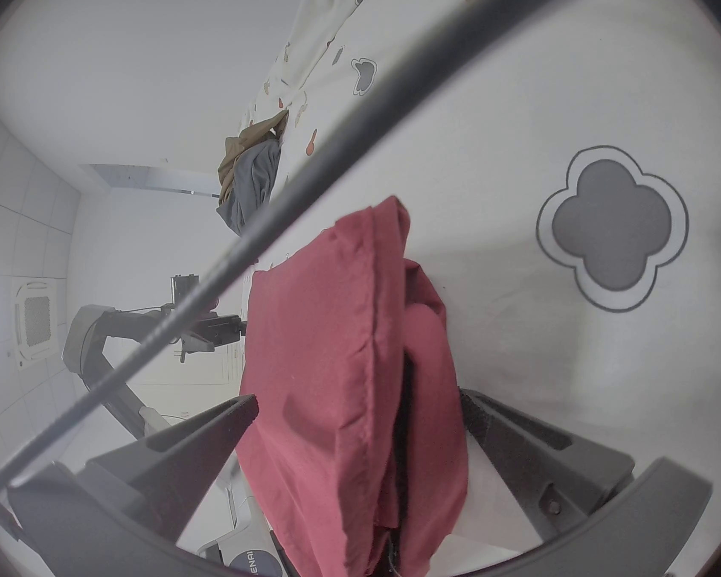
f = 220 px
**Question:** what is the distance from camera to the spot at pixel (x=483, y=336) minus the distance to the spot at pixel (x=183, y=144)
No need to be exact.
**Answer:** -123cm

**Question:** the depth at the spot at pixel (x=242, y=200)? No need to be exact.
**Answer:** 56cm

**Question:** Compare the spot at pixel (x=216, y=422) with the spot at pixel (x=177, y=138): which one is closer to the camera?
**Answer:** The spot at pixel (x=216, y=422)

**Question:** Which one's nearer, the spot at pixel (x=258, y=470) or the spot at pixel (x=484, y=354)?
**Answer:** The spot at pixel (x=484, y=354)

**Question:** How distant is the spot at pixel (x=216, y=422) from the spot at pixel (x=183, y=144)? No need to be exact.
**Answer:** 225cm

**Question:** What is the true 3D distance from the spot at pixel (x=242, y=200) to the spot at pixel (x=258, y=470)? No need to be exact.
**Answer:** 63cm

